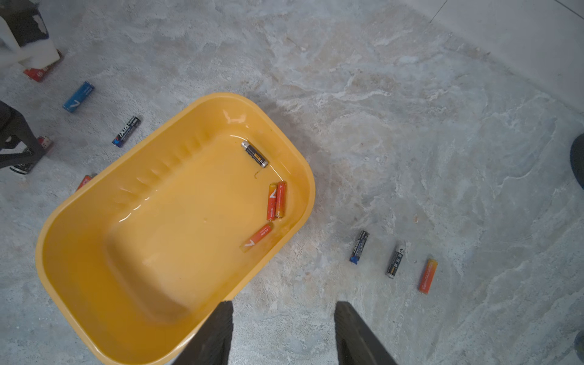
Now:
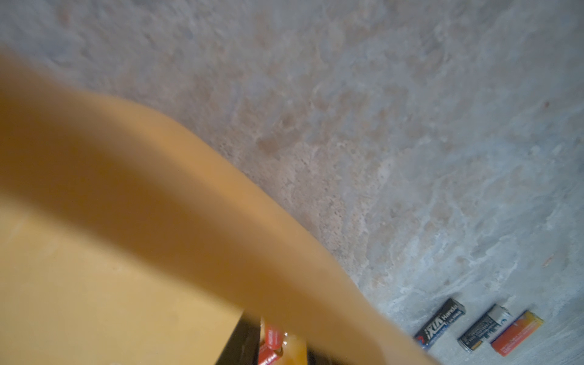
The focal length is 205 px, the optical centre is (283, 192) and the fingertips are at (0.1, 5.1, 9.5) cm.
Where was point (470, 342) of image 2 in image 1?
[392, 271]
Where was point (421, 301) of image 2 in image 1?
[344, 229]
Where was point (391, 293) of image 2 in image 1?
[325, 218]
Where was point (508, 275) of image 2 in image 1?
[393, 223]
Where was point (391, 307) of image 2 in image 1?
[328, 229]
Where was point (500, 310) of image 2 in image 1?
[401, 248]
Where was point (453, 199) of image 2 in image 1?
[339, 173]
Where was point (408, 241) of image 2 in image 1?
[326, 189]
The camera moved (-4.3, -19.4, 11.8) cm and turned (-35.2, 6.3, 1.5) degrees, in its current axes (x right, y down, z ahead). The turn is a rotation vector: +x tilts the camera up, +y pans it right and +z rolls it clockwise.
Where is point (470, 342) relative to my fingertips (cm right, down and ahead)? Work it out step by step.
Match in image 1: (392, 271)
Lens distortion: small
Corrected for the turn = (392, 271) rotated by (35.2, -6.3, -1.5) degrees = (361, 137)
Shift in y = 137 - 342 = -205 px
Pixels from centre = 137 - 192 = -55 px
Depth = (focal length * move down - pixels from centre * move ahead) / shift = (205 * (-19.4) - (-55) * 11.8) / (-205) = (-3977 - (-649)) / (-205) = -3328 / (-205) = 16.2 cm
Right of the camera ≈ 14.9 cm
Down from the camera ≈ 11.1 cm
Offset = (right, down, depth) - fingertips = (14.9, 11.1, 16.2) - (0.1, 5.1, 9.5) = (14.8, 6.0, 6.7) cm
Would closing now pinch that exact spot? no
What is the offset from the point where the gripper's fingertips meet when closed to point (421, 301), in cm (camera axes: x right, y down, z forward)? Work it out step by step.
Match in image 1: (344, 229)
Lens distortion: small
Corrected for the turn = (344, 229) rotated by (35.2, -6.3, -1.5) degrees = (323, 96)
Shift in y = 96 - 301 = -205 px
Pixels from centre = 96 - 192 = -96 px
Depth = (focal length * move down - pixels from centre * move ahead) / shift = (205 * (-19.4) - (-96) * 11.8) / (-205) = (-3977 - (-1132.8)) / (-205) = -2844.2 / (-205) = 13.9 cm
Right of the camera ≈ 9.4 cm
Down from the camera ≈ 6.9 cm
Offset = (right, down, depth) - fingertips = (9.4, 6.9, 13.9) - (0.1, 5.1, 9.5) = (9.3, 1.8, 4.4) cm
Would closing now pinch that exact spot? no
